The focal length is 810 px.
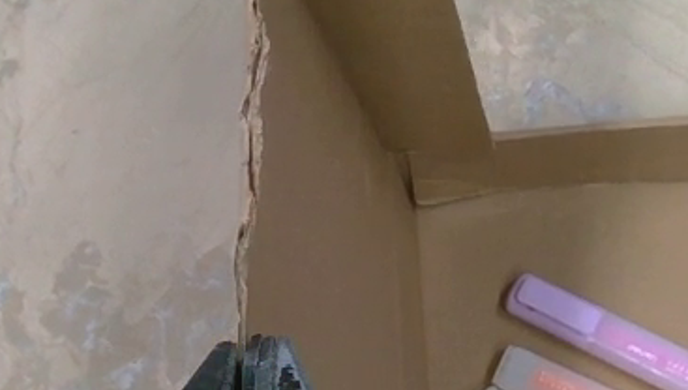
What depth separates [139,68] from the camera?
1.735ft

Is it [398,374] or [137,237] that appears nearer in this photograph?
[398,374]

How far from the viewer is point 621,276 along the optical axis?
424mm

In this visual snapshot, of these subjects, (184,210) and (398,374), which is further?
(184,210)

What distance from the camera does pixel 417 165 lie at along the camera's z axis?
16.54 inches

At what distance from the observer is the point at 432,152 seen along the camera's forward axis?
398 millimetres

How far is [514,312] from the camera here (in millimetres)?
417

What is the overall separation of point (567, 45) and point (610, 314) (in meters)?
0.17

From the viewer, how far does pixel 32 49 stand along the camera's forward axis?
0.55 meters

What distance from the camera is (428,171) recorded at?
42.8 cm

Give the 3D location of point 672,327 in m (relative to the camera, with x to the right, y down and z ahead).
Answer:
(0.164, 0.067, 0.410)

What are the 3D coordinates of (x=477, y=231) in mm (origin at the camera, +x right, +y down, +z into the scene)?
(72, 20, 444)

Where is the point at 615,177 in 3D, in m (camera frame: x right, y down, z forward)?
(0.145, -0.009, 0.440)

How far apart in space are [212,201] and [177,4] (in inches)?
6.03

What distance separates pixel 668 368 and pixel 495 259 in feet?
0.33

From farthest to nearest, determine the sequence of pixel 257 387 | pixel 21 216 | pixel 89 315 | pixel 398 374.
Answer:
pixel 21 216 > pixel 89 315 > pixel 398 374 > pixel 257 387

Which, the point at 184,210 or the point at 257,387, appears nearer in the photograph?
the point at 257,387

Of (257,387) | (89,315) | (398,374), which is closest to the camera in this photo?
(257,387)

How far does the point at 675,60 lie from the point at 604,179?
9.5 centimetres

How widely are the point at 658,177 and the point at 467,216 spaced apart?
0.10m

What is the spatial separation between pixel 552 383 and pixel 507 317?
4.3 centimetres

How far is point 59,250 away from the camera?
0.48m

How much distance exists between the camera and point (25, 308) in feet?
1.53
